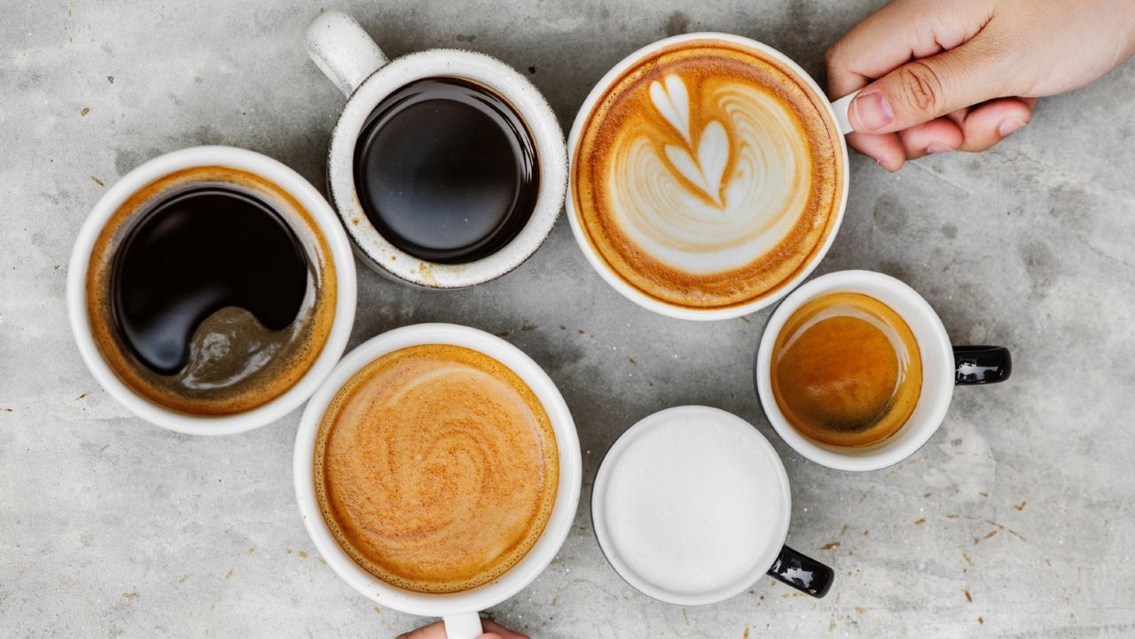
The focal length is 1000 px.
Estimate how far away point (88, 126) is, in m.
0.366
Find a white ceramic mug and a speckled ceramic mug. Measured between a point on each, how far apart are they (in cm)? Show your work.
White ceramic mug: at (782, 287), depth: about 34.9 cm
Speckled ceramic mug: at (394, 75), depth: about 31.7 cm
Difference across the image: about 14.6 cm
Depth difference = 34.9 - 31.7 = 3.2 cm
Total distance = sqrt(difference across the image^2 + depth difference^2) = sqrt(14.6^2 + 3.2^2) = 14.9 cm
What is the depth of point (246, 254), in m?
0.327
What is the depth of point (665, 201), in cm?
35.4
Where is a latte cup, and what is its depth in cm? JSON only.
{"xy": [700, 174], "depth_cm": 35.5}
